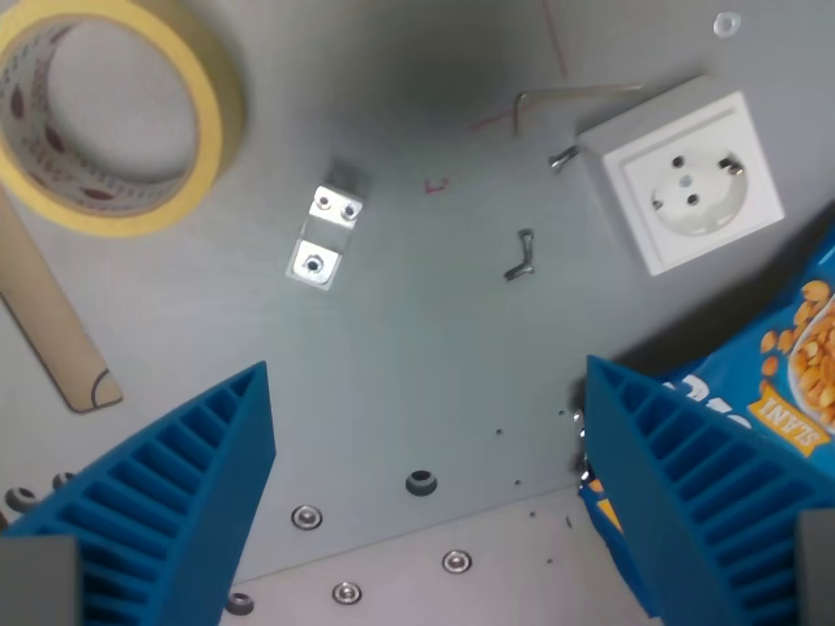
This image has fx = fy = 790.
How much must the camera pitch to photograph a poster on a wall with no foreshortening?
approximately 66°
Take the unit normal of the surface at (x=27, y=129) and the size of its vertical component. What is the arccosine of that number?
approximately 88°
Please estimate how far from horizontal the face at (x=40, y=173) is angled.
approximately 87°
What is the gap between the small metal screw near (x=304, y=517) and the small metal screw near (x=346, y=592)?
approximately 4.3 cm
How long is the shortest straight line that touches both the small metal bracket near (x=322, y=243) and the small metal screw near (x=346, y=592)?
approximately 20.4 cm
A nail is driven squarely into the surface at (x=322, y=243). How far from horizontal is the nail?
approximately 76°
